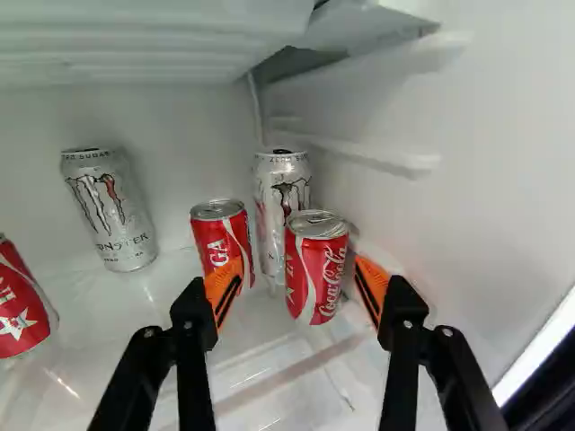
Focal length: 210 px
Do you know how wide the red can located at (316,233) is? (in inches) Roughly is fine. 2 in
